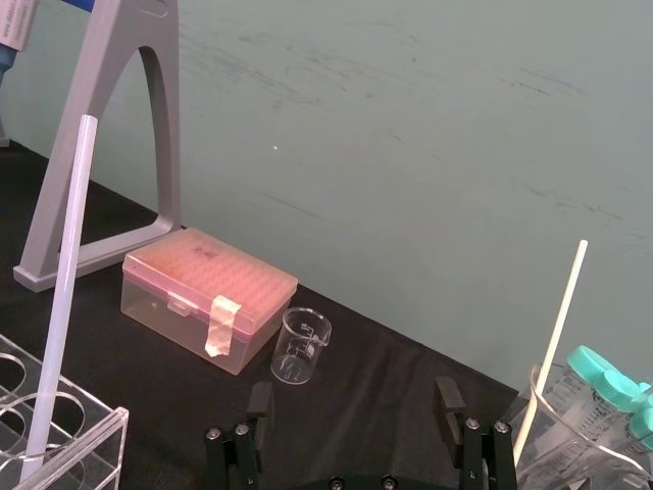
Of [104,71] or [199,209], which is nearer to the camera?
[104,71]

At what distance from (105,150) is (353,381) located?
2.404 ft

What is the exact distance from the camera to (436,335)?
0.721m

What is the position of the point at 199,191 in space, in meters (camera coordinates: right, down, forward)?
(-0.254, -0.116, 0.776)

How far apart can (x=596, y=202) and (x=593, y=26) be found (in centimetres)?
23.3

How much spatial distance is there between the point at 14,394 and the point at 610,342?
0.742 metres

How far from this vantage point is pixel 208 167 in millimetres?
753

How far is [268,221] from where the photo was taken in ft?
2.463

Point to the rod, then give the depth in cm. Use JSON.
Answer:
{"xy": [62, 286], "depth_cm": 19.0}

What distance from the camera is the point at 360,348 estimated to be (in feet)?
1.254

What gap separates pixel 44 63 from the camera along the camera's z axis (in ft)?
2.571

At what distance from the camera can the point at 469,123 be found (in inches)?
23.34

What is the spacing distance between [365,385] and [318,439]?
0.075 metres

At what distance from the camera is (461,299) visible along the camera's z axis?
68.3cm

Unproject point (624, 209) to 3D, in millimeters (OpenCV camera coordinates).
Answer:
(419, -59, 566)

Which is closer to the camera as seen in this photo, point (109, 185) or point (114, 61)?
point (114, 61)

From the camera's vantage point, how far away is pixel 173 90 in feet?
1.138

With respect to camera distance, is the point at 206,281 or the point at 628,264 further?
the point at 628,264
